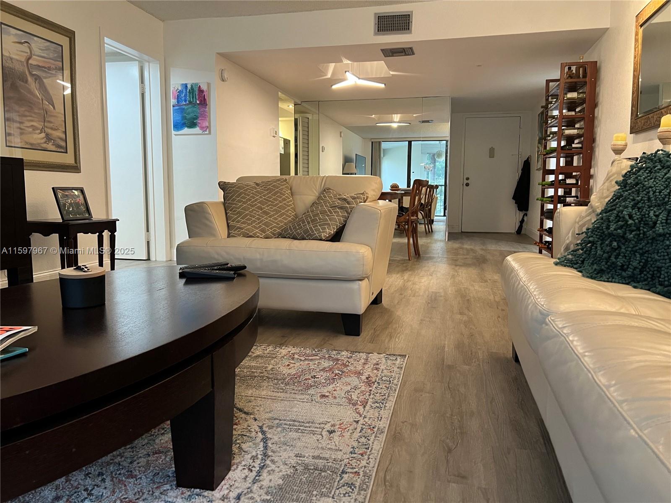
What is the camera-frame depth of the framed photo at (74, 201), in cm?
379.6
